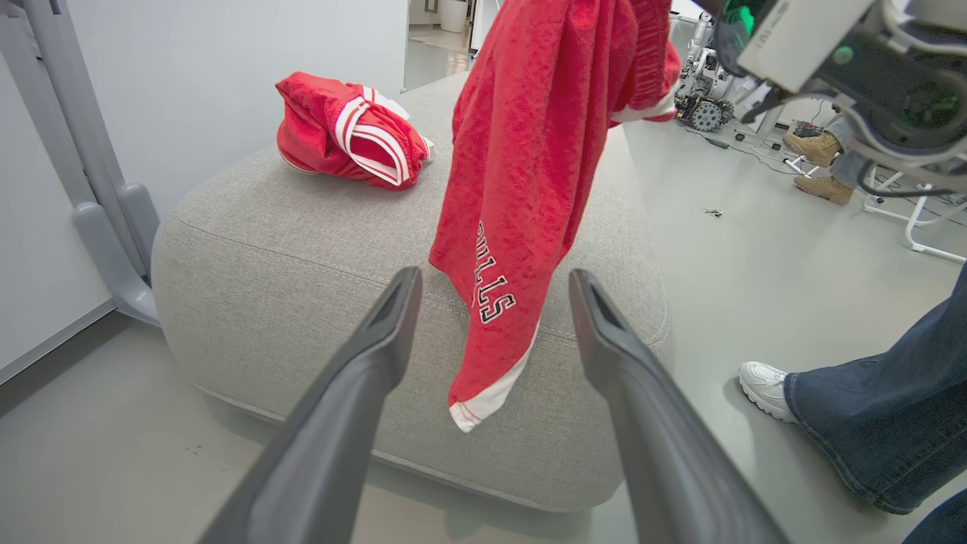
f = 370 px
If the robot turned its wrist camera as little as possible so that the clothing ended up dead centre, would it turn left or right?
=> Right
Hooking the clothing and towing it leftward across the picture would take it which way, toward the centre or away from the centre?
=> Toward the centre
